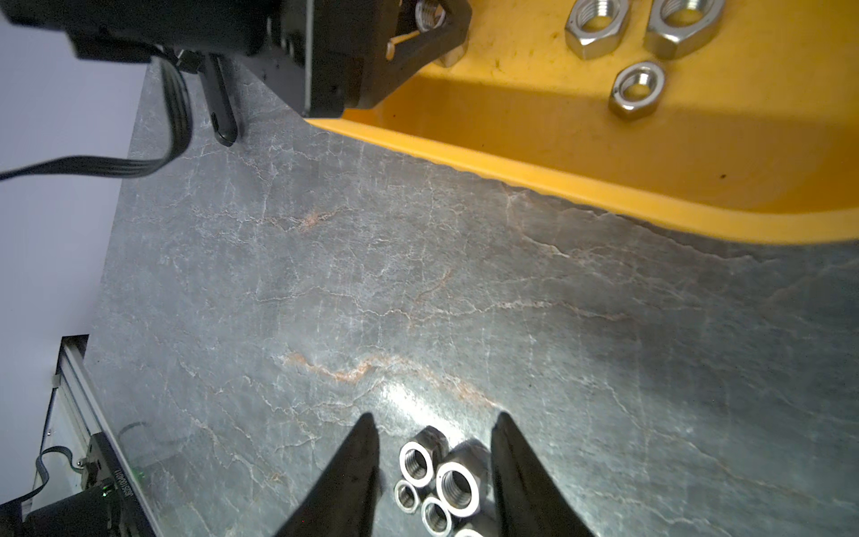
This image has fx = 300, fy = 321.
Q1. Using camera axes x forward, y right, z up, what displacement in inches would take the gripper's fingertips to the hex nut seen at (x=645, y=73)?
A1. (1.2, 3.5, 4.9)

